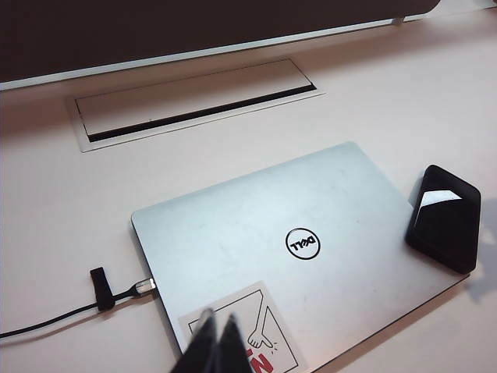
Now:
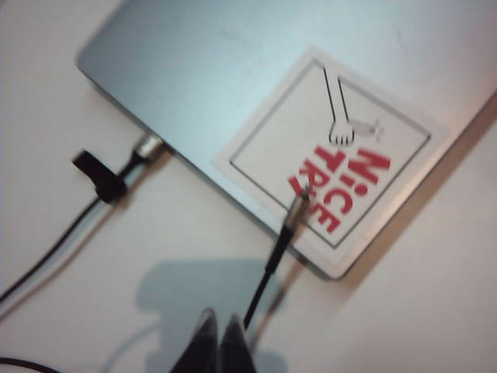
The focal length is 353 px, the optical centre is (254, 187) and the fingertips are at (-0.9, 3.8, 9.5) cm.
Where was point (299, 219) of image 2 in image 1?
out of view
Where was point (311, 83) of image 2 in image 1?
[253, 301]
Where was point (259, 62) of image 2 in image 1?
[232, 274]
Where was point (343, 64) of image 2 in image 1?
[272, 300]
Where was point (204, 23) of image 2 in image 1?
[213, 236]
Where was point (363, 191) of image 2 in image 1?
out of view
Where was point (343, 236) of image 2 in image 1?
out of view
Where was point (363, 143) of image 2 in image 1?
[264, 351]
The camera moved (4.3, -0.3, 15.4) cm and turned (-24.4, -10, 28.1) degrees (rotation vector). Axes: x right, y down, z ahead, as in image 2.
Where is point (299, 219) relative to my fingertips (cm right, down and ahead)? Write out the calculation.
In image 1: out of view, so can't triangulate
Depth by eye ≈ 18.1 cm
Right of the camera = (x − centre x) × depth ÷ focal length = (299 − 254) × 18.1 ÷ 353 = 2.3 cm
Down from the camera = (y − centre y) × depth ÷ focal length = (219 − 187) × 18.1 ÷ 353 = 1.6 cm
Offset = (right, down, depth) − fingertips = (2.3, 1.6, 18.1) − (-0.9, 3.8, 9.5) = (3.2, -2.2, 8.6) cm
Between the fingers? no
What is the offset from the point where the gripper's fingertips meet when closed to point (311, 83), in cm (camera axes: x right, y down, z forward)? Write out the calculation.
In image 1: (253, 301)
Lens distortion: small
Corrected for the turn = (253, 301) rotated by (24.4, 10, -28.1) degrees = (330, 125)
Disparity in y = 125 − 83 = 42 px
Pixels from centre = 125 − 187 = -62 px
Depth = (focal length × move down − pixels from centre × move ahead) ÷ disparity = (353 × (-0.3) − (-62) × 15.4) ÷ 42 = (-105.9 − (-954.8)) ÷ 42 = 848.9 ÷ 42 = 20.2 cm
Right of the camera = (x − centre x) × depth ÷ focal length = (311 − 254) × 20.2 ÷ 353 = 3.3 cm
Down from the camera = (y − centre y) × depth ÷ focal length = (83 − 187) × 20.2 ÷ 353 = -6.0 cm
Offset = (right, down, depth) − fingertips = (3.3, -6.0, 20.2) − (-0.9, 3.8, 9.5) = (4.2, -9.8, 10.7) cm
Between the fingers? no
